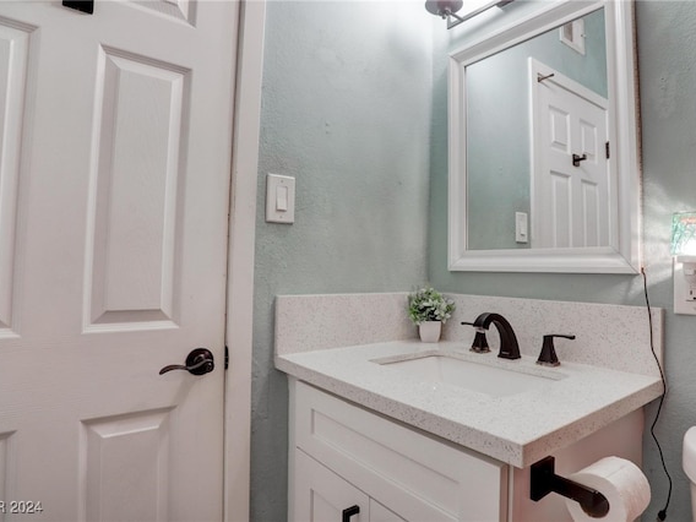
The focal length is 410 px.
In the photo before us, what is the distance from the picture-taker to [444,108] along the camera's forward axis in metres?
1.40

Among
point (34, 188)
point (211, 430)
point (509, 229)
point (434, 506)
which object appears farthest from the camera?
point (509, 229)

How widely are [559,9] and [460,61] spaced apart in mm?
331

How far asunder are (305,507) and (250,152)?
0.87 meters

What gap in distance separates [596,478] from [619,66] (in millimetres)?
890

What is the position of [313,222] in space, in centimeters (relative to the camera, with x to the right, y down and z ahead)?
(-10, -11, 114)

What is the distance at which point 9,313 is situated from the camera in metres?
0.82

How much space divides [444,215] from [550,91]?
47 cm

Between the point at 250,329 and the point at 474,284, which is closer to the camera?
the point at 250,329

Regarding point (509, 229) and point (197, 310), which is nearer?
point (197, 310)

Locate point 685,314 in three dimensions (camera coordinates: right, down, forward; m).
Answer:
(0.70, 0.11, 0.82)

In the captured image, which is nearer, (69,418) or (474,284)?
(69,418)

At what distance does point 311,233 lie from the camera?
1.14 meters

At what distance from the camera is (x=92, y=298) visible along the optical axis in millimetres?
885

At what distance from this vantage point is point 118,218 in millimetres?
907

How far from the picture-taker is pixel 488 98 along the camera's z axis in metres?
1.26

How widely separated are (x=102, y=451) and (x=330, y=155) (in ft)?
2.95

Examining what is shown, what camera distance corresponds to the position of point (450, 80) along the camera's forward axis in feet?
4.40

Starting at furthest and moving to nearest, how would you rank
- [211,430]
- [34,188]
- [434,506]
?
[211,430] > [34,188] > [434,506]

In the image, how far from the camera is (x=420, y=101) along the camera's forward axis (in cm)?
140

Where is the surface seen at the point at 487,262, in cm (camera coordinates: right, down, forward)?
(42, 1, 121)

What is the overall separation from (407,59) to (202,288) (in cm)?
99

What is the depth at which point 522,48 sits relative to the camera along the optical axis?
46.0 inches
